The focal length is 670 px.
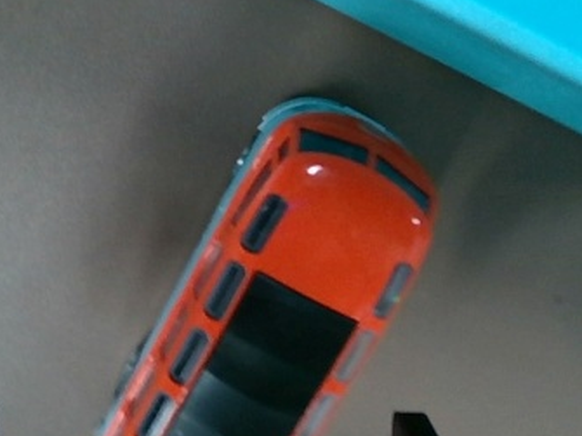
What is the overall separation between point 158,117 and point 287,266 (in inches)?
2.72

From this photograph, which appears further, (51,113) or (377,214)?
(51,113)

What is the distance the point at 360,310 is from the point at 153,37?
0.098 m

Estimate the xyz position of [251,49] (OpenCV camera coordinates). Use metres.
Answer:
(-0.012, -0.050, 0.195)

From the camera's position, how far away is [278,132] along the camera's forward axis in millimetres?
165

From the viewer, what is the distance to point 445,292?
0.217m

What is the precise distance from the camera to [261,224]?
0.156 m

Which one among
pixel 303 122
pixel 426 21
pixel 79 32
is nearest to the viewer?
pixel 426 21

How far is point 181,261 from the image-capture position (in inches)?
8.12

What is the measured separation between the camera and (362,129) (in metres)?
0.171

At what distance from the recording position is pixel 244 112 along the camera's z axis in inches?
7.82

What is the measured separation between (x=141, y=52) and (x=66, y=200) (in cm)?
5.0

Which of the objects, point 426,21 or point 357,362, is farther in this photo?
point 357,362

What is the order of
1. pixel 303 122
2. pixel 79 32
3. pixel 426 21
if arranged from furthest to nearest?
1. pixel 79 32
2. pixel 303 122
3. pixel 426 21

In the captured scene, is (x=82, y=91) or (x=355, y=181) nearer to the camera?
(x=355, y=181)

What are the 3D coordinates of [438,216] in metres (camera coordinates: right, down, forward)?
(0.045, -0.001, 0.211)

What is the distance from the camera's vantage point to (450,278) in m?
0.216

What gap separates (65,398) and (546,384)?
0.155 metres

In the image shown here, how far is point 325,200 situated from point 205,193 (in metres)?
0.059

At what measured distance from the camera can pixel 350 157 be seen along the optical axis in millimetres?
159

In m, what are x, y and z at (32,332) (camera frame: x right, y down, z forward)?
(-0.081, 0.036, 0.206)

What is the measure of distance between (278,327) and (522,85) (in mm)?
84

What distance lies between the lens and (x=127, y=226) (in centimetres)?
20.2
